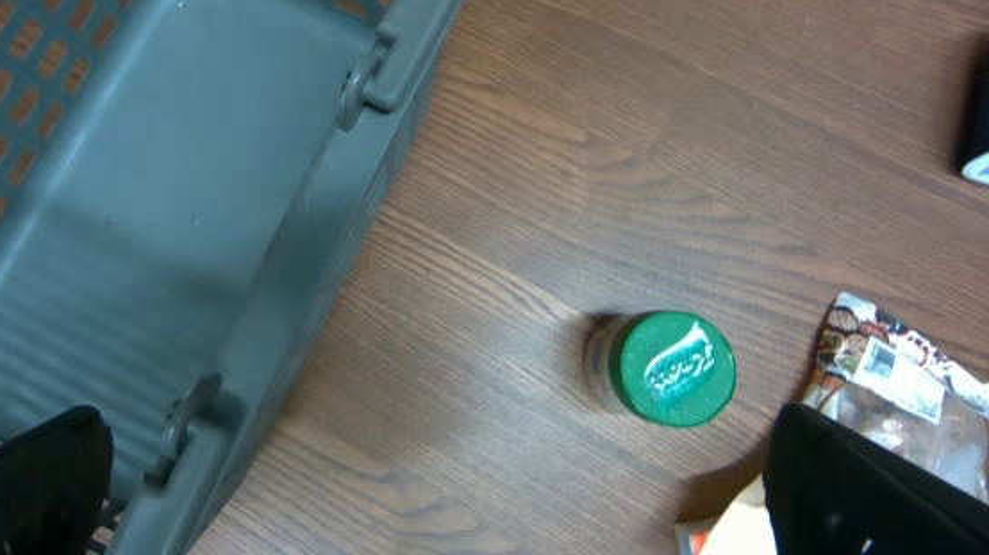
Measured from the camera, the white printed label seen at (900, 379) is 39 centimeters away.
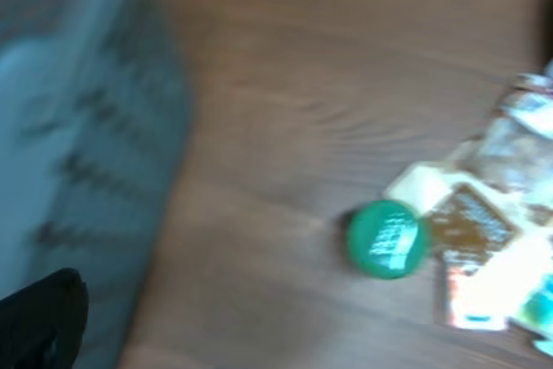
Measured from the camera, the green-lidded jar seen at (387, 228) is 34 centimeters away.
